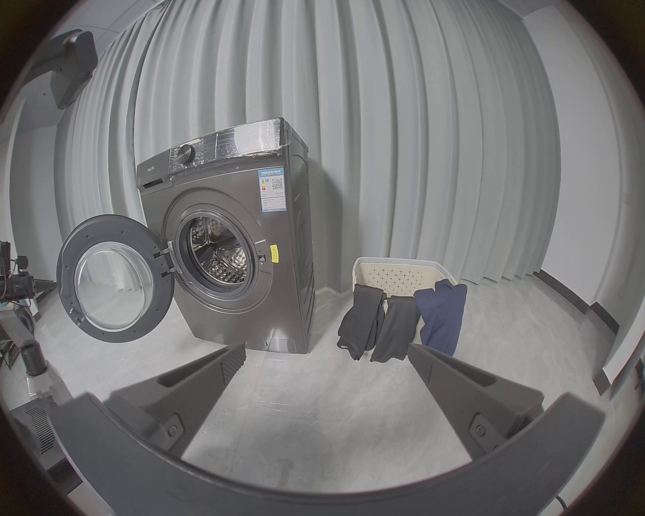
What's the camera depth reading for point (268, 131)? roughly 35.5 centimeters
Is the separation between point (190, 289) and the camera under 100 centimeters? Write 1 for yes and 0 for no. 1
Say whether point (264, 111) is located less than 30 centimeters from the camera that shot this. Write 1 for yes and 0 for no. 0
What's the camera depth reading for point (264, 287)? roughly 54.5 centimeters
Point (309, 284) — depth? roughly 75.8 centimeters
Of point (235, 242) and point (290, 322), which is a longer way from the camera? point (235, 242)
